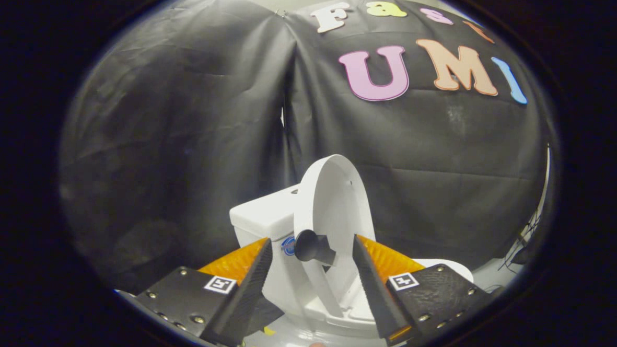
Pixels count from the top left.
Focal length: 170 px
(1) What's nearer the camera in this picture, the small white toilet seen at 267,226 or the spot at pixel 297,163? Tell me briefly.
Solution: The small white toilet seen at 267,226 is in front.
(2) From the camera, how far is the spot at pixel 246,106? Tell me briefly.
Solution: Depth: 56.2 centimeters.
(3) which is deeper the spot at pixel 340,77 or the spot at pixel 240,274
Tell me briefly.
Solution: The spot at pixel 340,77.
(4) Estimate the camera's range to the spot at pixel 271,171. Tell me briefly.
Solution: The spot at pixel 271,171 sits about 66.6 centimeters away.
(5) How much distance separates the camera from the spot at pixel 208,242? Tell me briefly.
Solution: It's roughly 48.0 centimeters from the lens.
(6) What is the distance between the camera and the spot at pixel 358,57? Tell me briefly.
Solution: Roughly 62.5 centimeters.
